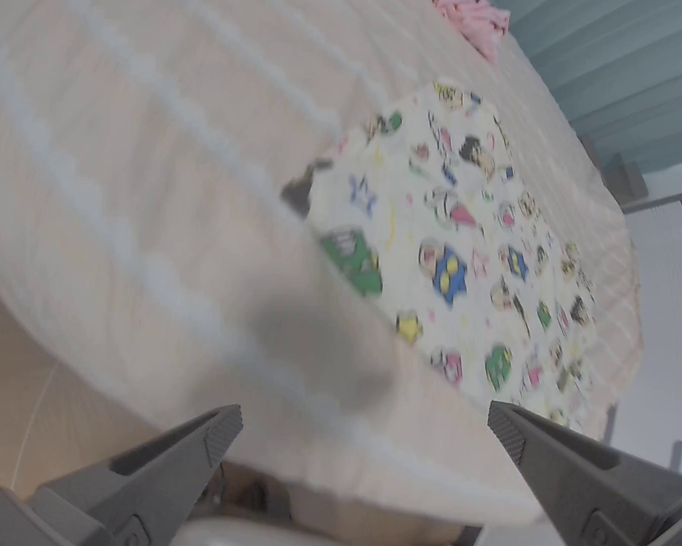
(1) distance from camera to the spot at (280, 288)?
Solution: 0.142m
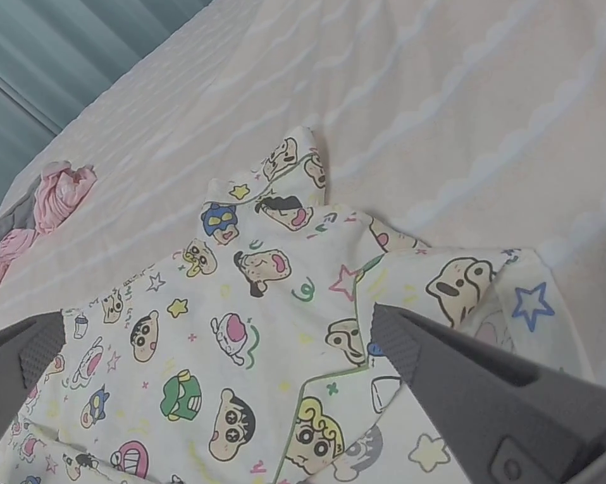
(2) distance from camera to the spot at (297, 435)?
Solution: 0.206m
